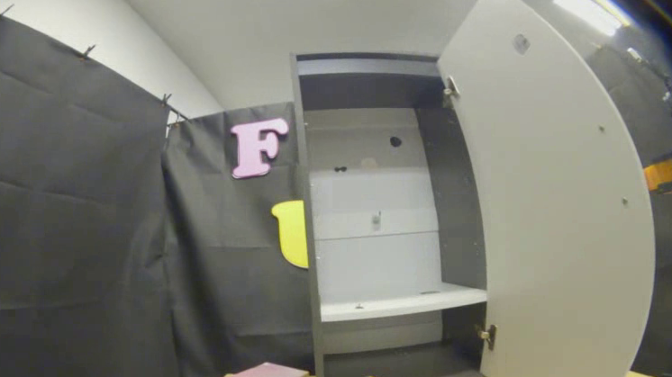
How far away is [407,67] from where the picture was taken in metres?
0.68

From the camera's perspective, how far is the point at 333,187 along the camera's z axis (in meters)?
0.85

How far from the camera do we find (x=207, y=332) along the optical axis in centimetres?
94.6

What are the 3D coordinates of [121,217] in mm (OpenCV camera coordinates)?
(-819, 96, 878)

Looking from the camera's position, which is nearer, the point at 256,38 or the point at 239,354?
the point at 239,354

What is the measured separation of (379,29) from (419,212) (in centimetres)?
227.2

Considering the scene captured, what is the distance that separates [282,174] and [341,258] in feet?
2.10

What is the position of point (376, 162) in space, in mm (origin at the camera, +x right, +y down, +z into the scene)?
(128, -93, 884)

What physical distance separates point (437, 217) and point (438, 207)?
0.128ft

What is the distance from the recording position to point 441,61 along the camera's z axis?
651 mm

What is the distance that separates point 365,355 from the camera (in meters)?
0.67

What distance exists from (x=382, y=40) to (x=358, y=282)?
8.426ft

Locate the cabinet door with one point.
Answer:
(550, 212)

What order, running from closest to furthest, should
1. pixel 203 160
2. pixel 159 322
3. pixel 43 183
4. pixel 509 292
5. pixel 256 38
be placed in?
pixel 509 292, pixel 43 183, pixel 159 322, pixel 203 160, pixel 256 38

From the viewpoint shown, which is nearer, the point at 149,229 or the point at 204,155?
the point at 149,229

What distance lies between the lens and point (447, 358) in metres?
0.57

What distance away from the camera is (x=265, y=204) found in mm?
1212

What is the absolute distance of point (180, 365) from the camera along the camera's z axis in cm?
85.6
